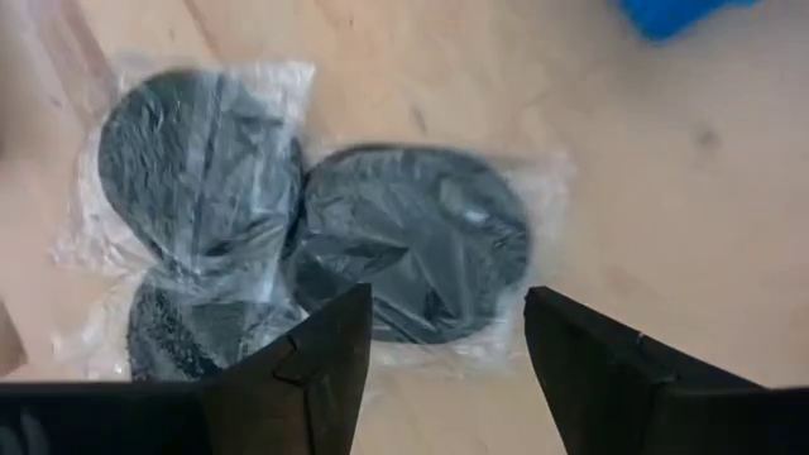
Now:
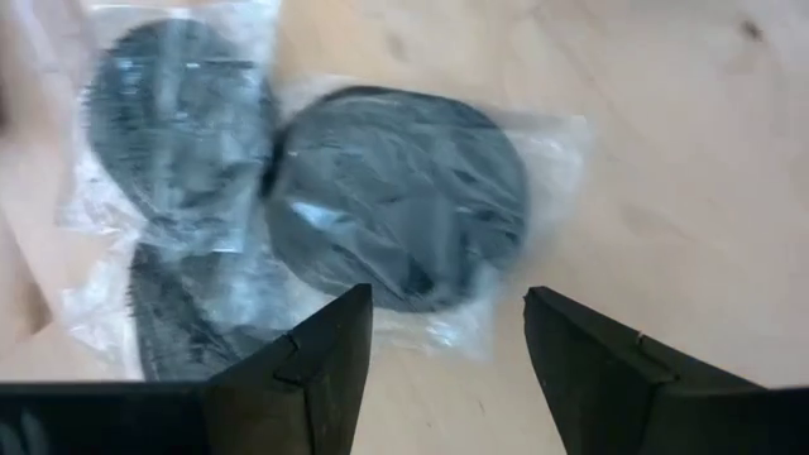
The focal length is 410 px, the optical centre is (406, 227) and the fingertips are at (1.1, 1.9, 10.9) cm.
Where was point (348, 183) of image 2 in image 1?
[367, 231]
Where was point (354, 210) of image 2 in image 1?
[373, 254]
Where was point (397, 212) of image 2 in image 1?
[414, 254]
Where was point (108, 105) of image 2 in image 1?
[124, 146]
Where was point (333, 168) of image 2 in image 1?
[354, 217]
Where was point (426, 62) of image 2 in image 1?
[443, 130]
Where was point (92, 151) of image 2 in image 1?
[104, 190]
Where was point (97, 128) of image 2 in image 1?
[114, 168]
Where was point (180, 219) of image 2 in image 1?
[199, 266]
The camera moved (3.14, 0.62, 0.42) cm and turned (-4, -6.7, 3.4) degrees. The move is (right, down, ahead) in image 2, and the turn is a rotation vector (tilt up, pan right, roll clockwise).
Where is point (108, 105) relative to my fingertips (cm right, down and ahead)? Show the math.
In image 1: (124, 146)
Lens distortion: small
Corrected for the turn = (124, 146) rotated by (4, 6.7, -3.4) degrees = (182, 137)
Parallax in x = 182 − 108 = 74 px
Pixels from centre = 182 − 406 = -224 px
Depth = (focal length × move right − pixels from centre × move ahead) ÷ parallax = (410 × 3.14 − (-224) × 0.42) ÷ 74 = (1287.4 − (-94.08)) ÷ 74 = 1381.48 ÷ 74 = 18.7 cm
Right of the camera ≈ -13.8 cm
Down from the camera ≈ -5.6 cm
Offset = (right, down, depth) − fingertips = (-13.8, -5.6, 18.7) − (1.1, 1.9, 10.9) = (-14.9, -7.5, 7.8) cm
Would closing now pinch that exact spot? no
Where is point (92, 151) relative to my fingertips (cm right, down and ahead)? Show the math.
In image 1: (104, 190)
Lens distortion: small
Corrected for the turn = (104, 190) rotated by (4, 6.7, -3.4) degrees = (168, 180)
Parallax in x = 168 − 92 = 76 px
Pixels from centre = 168 − 406 = -238 px
Depth = (focal length × move right − pixels from centre × move ahead) ÷ parallax = (410 × 3.14 − (-238) × 0.42) ÷ 76 = (1287.4 − (-99.96)) ÷ 76 = 1387.36 ÷ 76 = 18.3 cm
Right of the camera ≈ -14.2 cm
Down from the camera ≈ -3.5 cm
Offset = (right, down, depth) − fingertips = (-14.2, -3.5, 18.3) − (1.1, 1.9, 10.9) = (-15.3, -5.4, 7.4) cm
Would closing now pinch that exact spot? no
